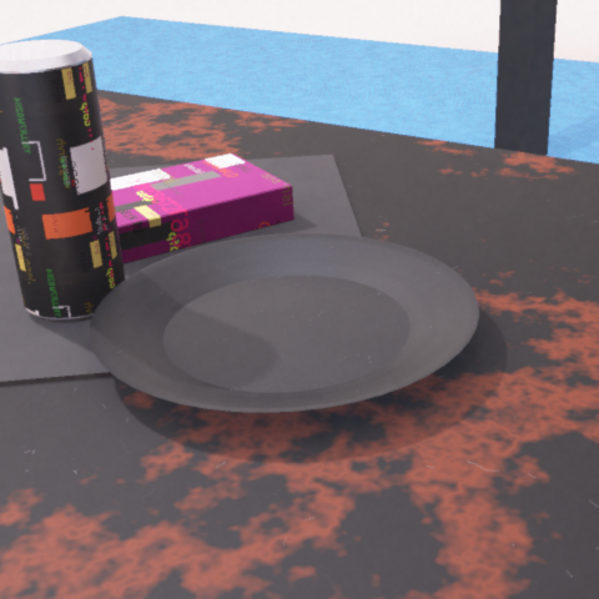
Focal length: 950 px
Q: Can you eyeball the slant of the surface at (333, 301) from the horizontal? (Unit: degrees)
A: 0 degrees
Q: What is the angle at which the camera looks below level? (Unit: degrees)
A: 26 degrees
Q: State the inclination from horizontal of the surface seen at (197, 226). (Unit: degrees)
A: 90 degrees
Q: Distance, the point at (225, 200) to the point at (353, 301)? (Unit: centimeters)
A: 12.8 centimeters
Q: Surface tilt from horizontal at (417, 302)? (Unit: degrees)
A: 20 degrees
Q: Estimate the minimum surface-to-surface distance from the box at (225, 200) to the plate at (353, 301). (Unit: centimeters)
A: 3.6 centimeters
